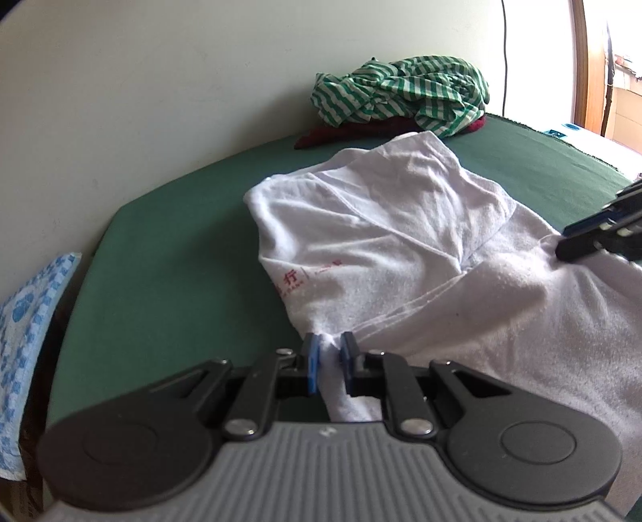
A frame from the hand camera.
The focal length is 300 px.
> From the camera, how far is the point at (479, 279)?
137mm
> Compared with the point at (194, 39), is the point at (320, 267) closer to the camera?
yes
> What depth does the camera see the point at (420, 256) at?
189mm
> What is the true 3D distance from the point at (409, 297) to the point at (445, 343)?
41mm
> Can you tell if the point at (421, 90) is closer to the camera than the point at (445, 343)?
no
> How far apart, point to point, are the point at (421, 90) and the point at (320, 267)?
392mm
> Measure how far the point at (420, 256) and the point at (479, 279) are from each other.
56mm
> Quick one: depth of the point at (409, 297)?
174mm
